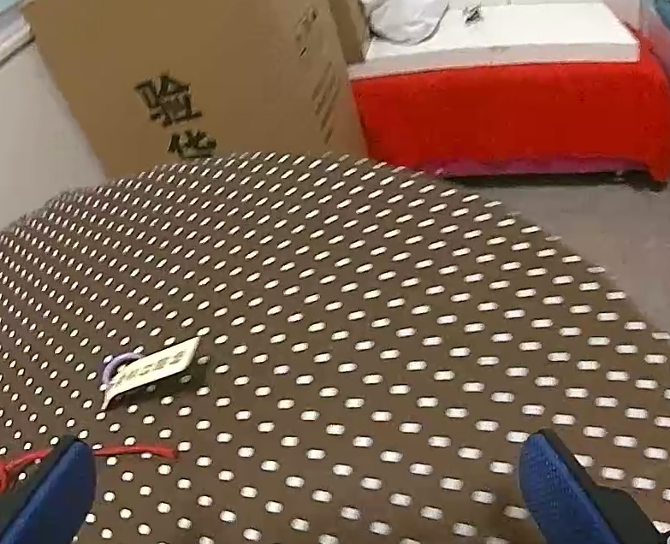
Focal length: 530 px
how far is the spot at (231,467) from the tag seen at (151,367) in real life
2.3 in.
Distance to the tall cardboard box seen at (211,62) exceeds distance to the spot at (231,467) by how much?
23.9 in.
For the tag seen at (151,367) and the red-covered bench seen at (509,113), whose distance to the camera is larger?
The red-covered bench.
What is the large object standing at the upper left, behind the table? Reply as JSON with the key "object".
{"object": "cardboard box"}
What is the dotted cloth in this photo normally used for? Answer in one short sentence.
It is used to cover and protect a table.
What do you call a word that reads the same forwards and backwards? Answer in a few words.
A palindrome.
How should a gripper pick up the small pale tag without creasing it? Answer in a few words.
Pinch it gently by an edge.
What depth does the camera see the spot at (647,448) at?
5.7 in.
